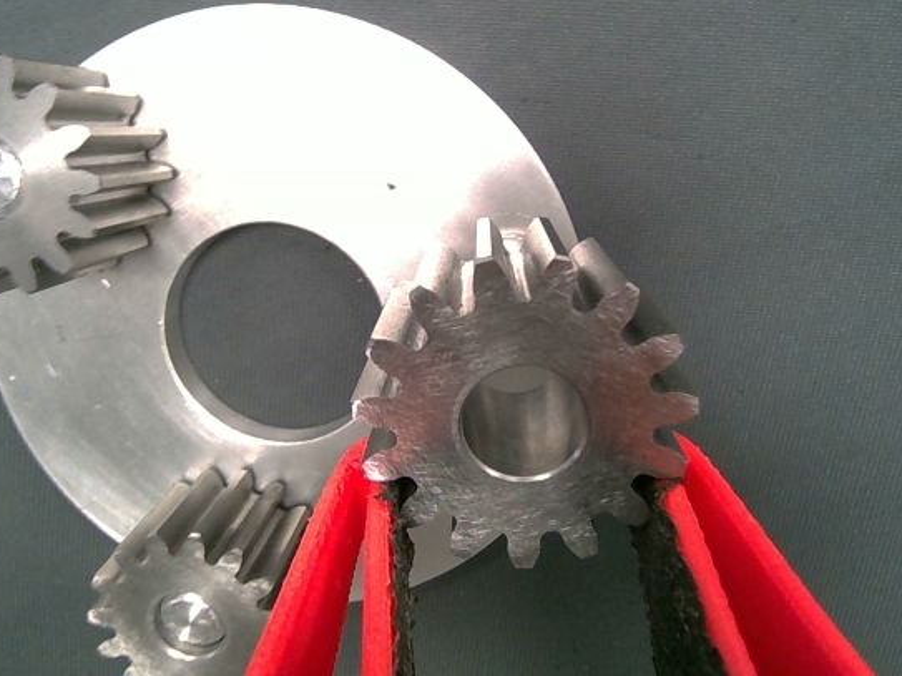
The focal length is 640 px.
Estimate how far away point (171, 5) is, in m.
0.13
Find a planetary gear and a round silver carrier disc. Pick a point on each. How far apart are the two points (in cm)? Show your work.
Planetary gear: pixel (507, 460), depth ≈ 7.9 cm
Round silver carrier disc: pixel (311, 120), depth ≈ 13.0 cm
Gap in the image plane ≈ 6.6 cm
Depth gap = 13.0 − 7.9 = 5.1 cm
Total distance = √(gap in the image plane² + depth gap²) = √(6.6² + 5.1²) = 8.3 cm
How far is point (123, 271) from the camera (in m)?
0.14
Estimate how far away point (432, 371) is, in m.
0.07
